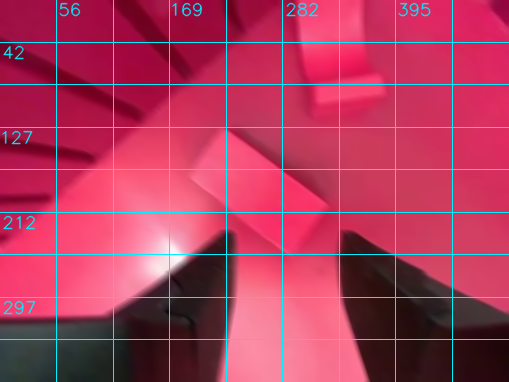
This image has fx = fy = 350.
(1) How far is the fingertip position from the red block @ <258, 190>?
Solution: 2.2 inches
